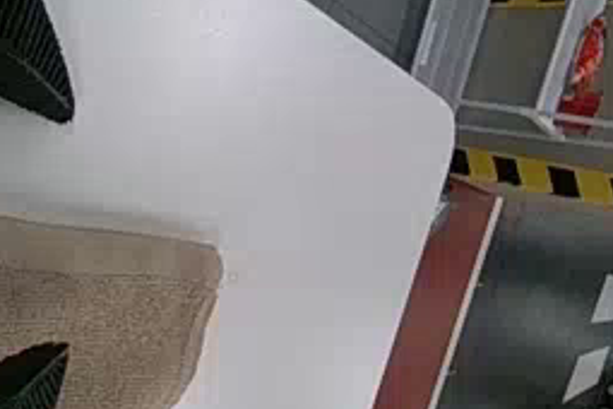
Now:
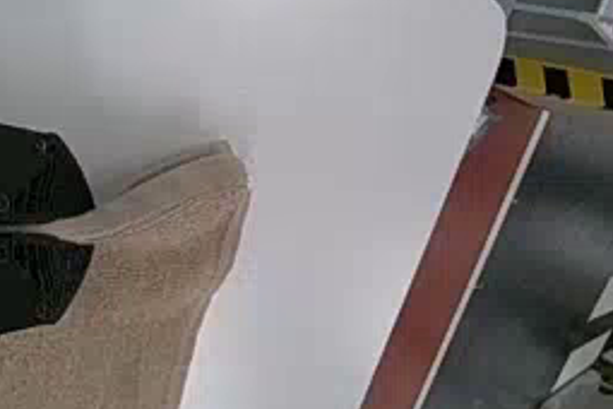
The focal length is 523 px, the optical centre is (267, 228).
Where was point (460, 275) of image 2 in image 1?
[432, 361]
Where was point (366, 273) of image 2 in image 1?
[334, 371]
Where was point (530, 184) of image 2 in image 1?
[491, 266]
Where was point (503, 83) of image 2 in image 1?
[457, 172]
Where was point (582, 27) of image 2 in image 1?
[524, 121]
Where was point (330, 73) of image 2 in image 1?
[286, 168]
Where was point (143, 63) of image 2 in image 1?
[88, 163]
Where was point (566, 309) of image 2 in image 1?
[539, 391]
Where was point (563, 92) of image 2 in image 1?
[514, 179]
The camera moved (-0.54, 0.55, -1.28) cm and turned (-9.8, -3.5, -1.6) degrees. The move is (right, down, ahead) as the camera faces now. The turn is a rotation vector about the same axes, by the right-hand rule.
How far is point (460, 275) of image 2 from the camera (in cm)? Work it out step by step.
In image 1: (432, 361)
Lens distortion: small
Without the rotation = (432, 361) rotated by (9.8, 3.5, 1.6) degrees = (460, 276)
Parallax in y = 276 - 275 = 1 px, too small to triangulate
Estimated depth ~ 271.1 cm
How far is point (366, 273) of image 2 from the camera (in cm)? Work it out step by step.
In image 1: (334, 371)
Lens distortion: small
Without the rotation = (334, 371) rotated by (9.8, 3.5, 1.6) degrees = (361, 281)
Parallax in y = 281 - 273 = 8 px, too small to triangulate
Estimated depth ~ 39.6 cm
